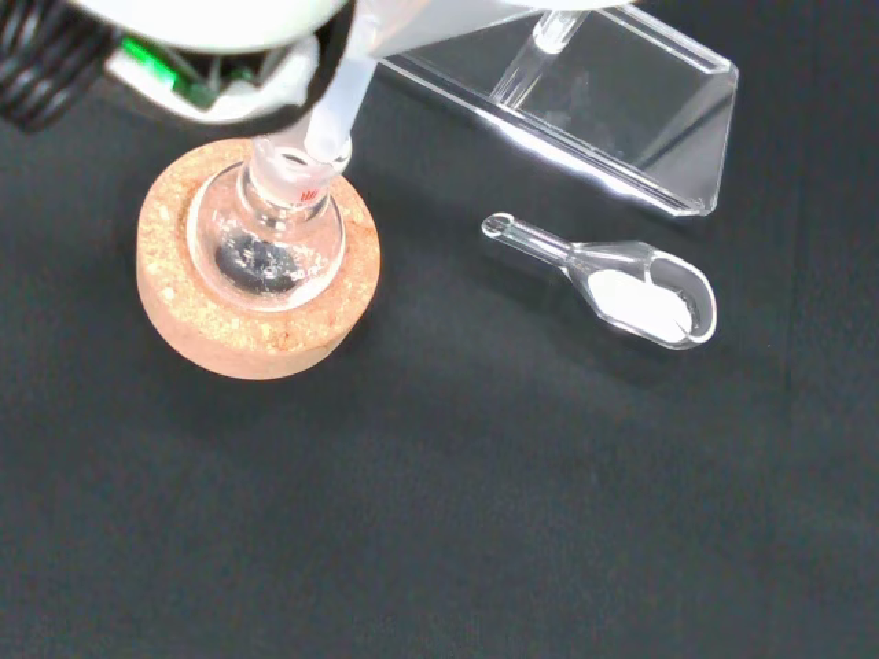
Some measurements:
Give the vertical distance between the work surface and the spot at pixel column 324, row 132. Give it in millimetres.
109 mm.

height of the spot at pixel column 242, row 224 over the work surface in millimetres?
46 mm.

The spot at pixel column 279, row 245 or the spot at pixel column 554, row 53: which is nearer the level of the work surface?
The spot at pixel column 554, row 53.

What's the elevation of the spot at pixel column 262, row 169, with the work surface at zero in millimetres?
80 mm.

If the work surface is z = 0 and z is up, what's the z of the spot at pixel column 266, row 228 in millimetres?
51 mm.

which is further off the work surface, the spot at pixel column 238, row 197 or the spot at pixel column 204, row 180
The spot at pixel column 238, row 197.

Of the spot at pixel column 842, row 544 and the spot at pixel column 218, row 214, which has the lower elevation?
The spot at pixel column 842, row 544.

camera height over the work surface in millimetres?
283 mm.

